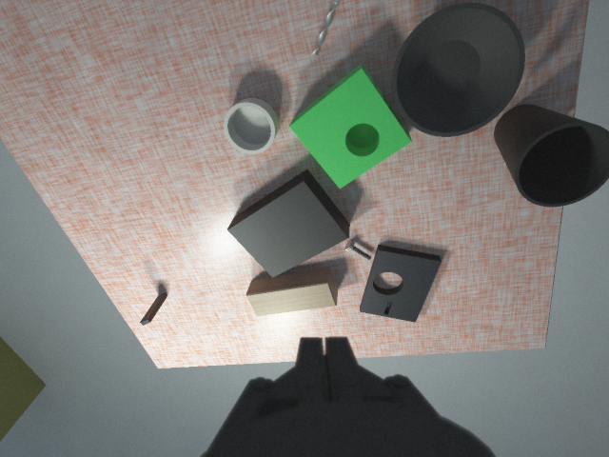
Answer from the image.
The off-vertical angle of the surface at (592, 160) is 6 deg.
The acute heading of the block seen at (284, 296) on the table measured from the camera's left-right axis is 18 deg.
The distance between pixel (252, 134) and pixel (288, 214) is 4.0 inches.
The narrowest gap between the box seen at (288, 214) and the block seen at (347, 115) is 1.0 inches.
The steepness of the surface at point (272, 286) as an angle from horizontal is 89 deg.
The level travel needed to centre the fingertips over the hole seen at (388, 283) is 9.0 inches.
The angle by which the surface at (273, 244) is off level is 0 deg.
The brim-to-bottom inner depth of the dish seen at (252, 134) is 0.8 inches.
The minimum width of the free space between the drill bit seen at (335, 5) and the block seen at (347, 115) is 1.3 inches.
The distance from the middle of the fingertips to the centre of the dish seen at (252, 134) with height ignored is 4.2 inches.
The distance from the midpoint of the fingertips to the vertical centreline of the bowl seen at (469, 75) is 4.3 inches.
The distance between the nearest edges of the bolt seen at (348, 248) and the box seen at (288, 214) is 0.8 inches.
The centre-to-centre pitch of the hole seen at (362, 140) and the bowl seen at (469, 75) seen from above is 4.0 inches.
